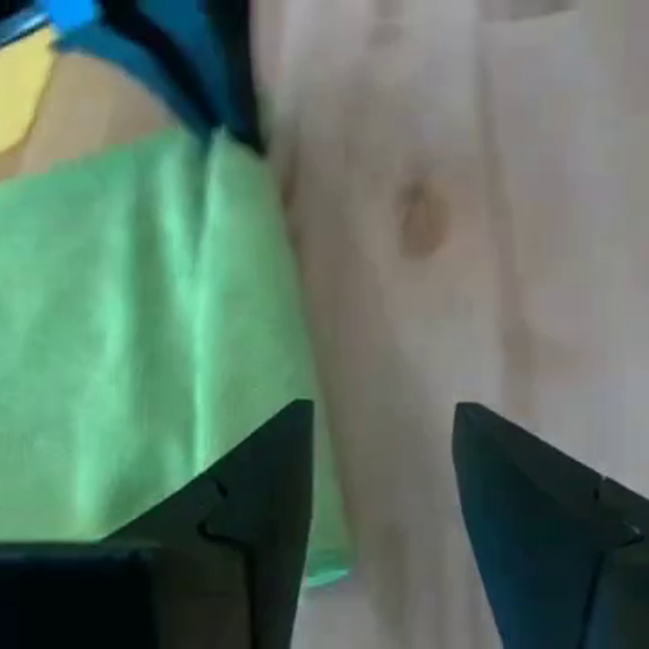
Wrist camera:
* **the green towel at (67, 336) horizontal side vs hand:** left
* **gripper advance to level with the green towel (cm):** 12.4
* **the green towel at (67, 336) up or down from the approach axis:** down
